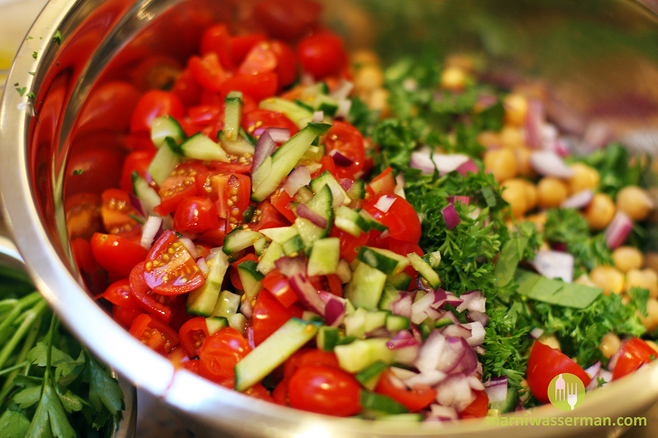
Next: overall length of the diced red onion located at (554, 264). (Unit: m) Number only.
0.015
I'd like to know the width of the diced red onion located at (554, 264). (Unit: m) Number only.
0.011
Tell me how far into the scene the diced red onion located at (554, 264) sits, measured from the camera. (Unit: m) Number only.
0.199
